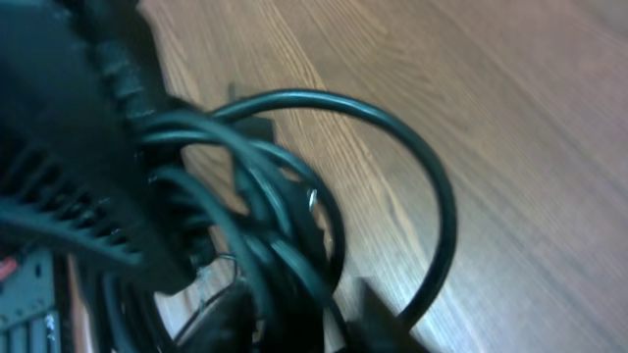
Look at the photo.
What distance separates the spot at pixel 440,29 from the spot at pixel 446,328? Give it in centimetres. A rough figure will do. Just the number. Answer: 39
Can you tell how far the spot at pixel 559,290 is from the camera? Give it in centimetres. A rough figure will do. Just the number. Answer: 29
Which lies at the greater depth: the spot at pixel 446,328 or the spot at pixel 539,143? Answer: spot at pixel 539,143
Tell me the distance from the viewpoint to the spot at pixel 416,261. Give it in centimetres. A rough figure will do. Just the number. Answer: 32
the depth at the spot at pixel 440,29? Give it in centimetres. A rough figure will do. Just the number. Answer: 45
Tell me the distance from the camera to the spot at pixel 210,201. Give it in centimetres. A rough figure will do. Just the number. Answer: 9
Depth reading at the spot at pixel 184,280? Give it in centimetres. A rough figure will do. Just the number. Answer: 9
